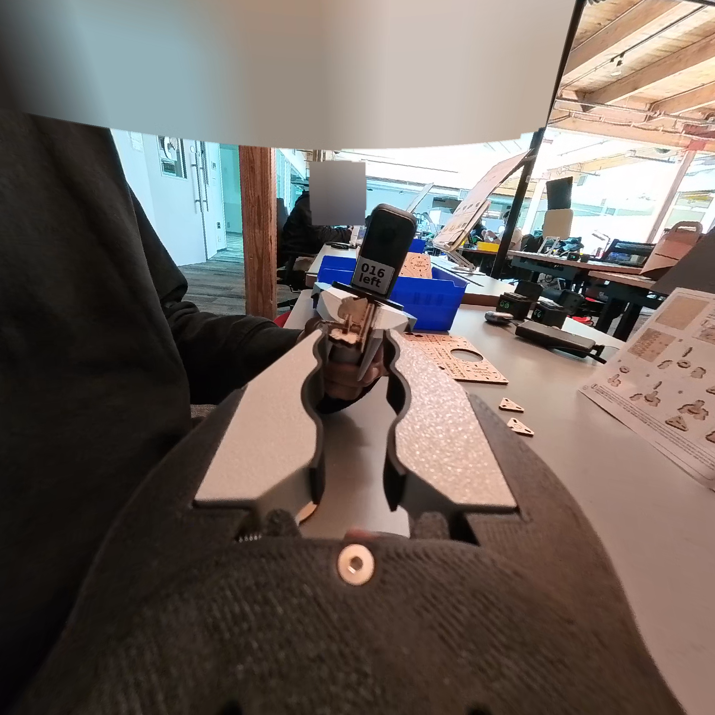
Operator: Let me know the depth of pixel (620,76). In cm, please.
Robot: 463.5 centimeters
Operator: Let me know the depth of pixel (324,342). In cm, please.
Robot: 12.3 centimeters
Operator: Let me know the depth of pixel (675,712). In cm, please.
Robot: 4.0 centimeters
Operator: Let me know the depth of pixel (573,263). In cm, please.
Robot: 215.8 centimeters
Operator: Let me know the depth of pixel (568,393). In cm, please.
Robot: 42.0 centimeters
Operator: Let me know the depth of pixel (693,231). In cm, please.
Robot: 164.7 centimeters
